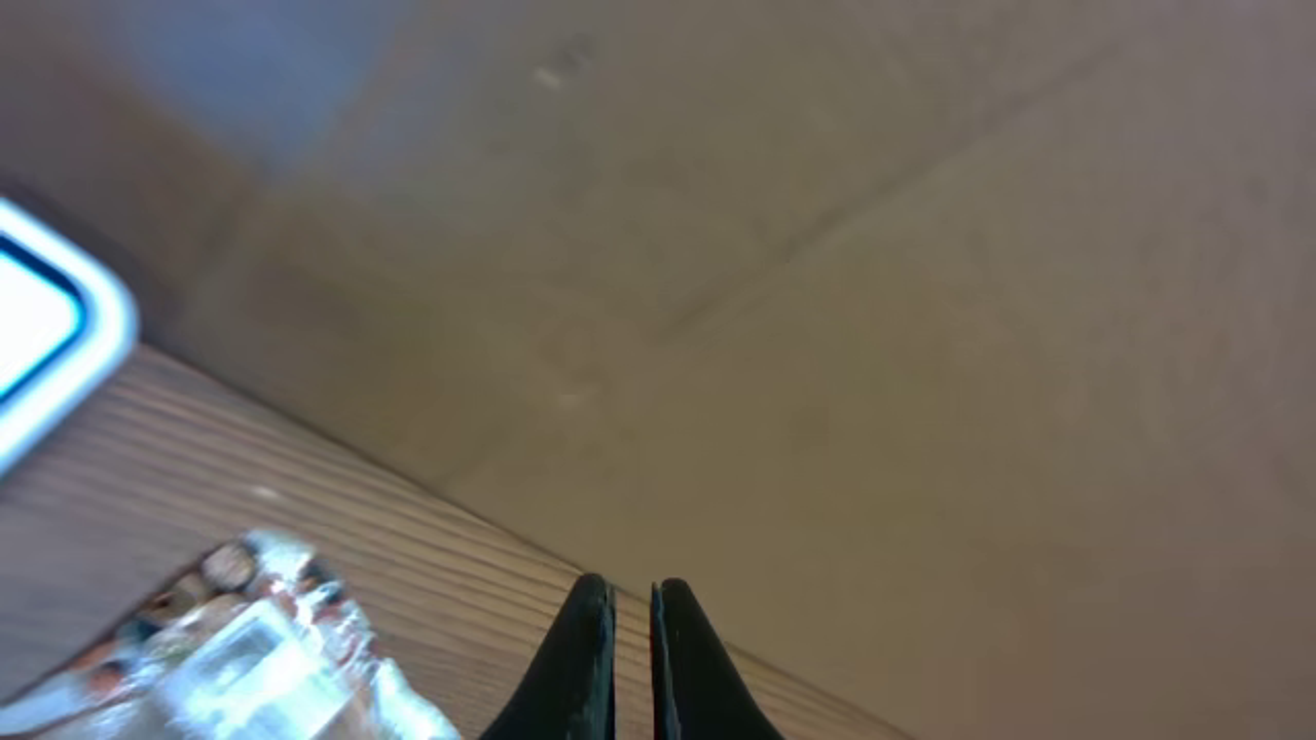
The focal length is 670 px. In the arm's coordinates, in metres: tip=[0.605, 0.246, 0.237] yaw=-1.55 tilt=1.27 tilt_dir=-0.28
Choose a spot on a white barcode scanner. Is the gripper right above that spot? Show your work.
White barcode scanner: pixel (66, 301)
Spot straight below the gripper: below the image
Offset right in the image ≈ -0.097 m
Offset up in the image ≈ 0.109 m
Image right, in the arm's axes = (cos(yaw), sin(yaw)) = (cos(-1.55), sin(-1.55)) = (0.021, -1.000)
Image up, in the arm's axes = (-sin(yaw), cos(yaw)) = (1.000, 0.021)
Move = offset right × image right + offset up × image up = -0.097 × (0.021, -1.000) + 0.109 × (1.000, 0.021) = (0.107, 0.099) m
New position = tip + move = (0.605, 0.246) + (0.107, 0.099) = (0.712, 0.345) m
Distance to move = √(0.107² + 0.099²) = 0.146 m
Lined up (within 0.02 m)? 0.146 ≥ 0.02, so no
